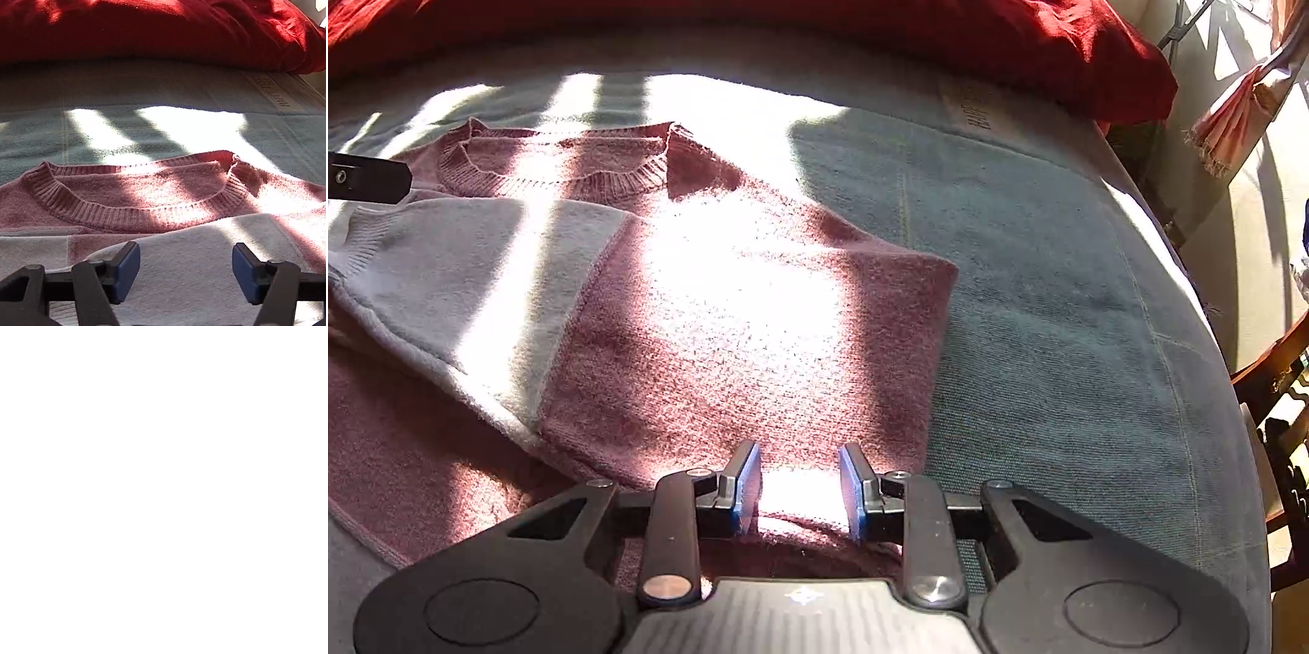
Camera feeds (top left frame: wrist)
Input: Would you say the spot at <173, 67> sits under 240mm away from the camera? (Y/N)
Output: N
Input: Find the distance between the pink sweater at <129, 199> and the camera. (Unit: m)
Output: around 0.253m
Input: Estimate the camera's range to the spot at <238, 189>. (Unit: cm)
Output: around 28.3cm
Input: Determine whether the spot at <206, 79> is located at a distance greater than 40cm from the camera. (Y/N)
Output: Y
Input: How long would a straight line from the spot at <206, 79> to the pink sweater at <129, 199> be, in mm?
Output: around 329mm
